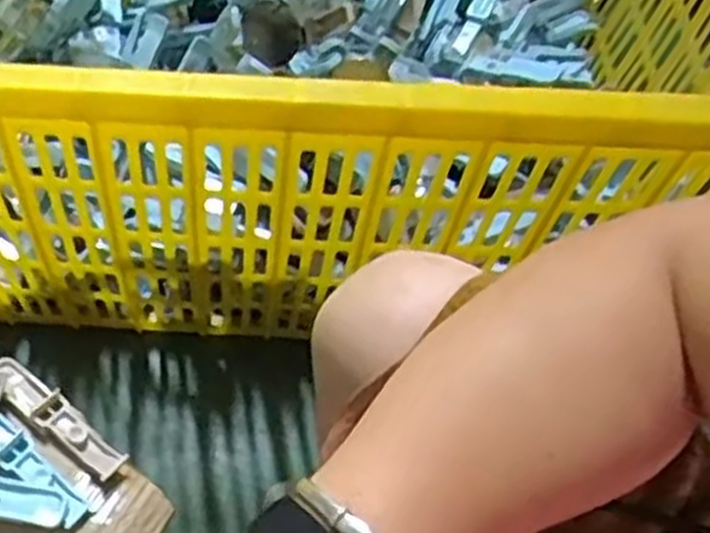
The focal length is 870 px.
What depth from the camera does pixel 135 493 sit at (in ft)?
1.520

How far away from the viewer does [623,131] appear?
0.546 metres

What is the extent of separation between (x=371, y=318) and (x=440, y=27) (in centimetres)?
67.8

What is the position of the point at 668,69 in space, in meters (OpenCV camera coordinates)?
(0.315, -0.200, 0.965)

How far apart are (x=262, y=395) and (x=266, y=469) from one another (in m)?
0.078

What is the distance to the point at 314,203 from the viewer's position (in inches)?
25.49

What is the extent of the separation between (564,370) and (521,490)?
0.046m

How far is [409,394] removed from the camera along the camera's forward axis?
0.329 meters

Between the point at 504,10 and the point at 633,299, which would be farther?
the point at 504,10

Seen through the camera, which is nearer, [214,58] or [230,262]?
[230,262]

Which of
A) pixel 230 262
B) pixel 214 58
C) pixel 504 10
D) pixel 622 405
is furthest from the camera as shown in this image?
pixel 504 10

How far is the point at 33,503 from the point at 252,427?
0.409m

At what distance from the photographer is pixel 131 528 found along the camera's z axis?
44.7 centimetres

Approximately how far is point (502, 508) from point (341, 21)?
0.544 m

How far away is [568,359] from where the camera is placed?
0.317 meters

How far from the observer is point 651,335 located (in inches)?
12.48

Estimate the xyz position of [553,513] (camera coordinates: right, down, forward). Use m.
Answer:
(0.071, 0.090, 0.325)

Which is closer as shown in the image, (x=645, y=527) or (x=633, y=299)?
(x=633, y=299)

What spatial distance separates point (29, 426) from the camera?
468 millimetres

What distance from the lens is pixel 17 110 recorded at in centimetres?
51.4

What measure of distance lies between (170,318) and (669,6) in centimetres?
59.9

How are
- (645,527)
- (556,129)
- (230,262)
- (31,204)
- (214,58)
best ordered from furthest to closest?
(214,58)
(230,262)
(31,204)
(556,129)
(645,527)

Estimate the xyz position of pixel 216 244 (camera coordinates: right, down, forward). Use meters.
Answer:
(-0.115, -0.018, 0.706)
